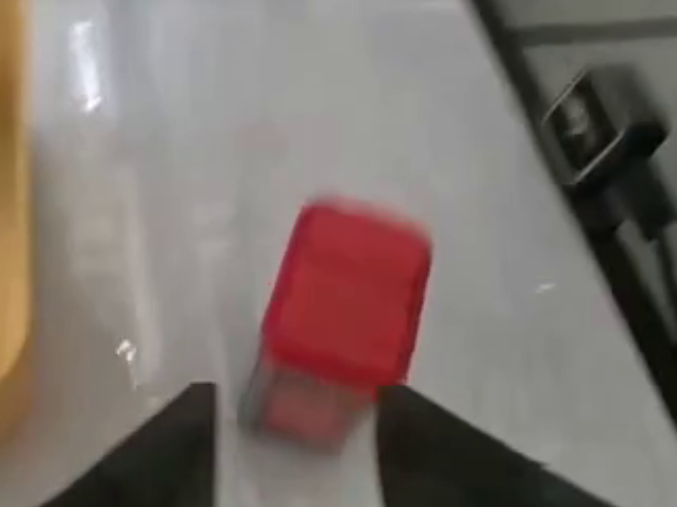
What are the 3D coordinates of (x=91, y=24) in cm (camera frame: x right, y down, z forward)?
(-13.7, -12.7, 36.9)

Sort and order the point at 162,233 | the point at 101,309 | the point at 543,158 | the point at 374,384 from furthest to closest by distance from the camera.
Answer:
the point at 543,158, the point at 162,233, the point at 101,309, the point at 374,384

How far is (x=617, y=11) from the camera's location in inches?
78.48

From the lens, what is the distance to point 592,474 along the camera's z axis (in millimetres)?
304

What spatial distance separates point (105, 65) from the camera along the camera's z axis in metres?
0.356

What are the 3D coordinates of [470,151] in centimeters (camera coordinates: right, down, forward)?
(6.9, -5.4, 38.5)

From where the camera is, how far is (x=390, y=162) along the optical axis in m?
0.368

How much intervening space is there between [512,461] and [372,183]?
11.20 inches

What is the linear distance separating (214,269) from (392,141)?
127 millimetres

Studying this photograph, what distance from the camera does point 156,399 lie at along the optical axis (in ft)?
0.891

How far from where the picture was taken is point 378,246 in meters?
0.234

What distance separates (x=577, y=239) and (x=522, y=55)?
129 mm

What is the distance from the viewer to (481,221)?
1.187ft

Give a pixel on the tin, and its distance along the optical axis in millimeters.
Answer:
[342,315], 217 millimeters

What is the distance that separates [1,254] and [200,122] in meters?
0.123

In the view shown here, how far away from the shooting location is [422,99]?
39.7cm

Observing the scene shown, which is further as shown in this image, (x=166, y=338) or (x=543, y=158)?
(x=543, y=158)

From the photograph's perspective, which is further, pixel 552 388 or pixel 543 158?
pixel 543 158
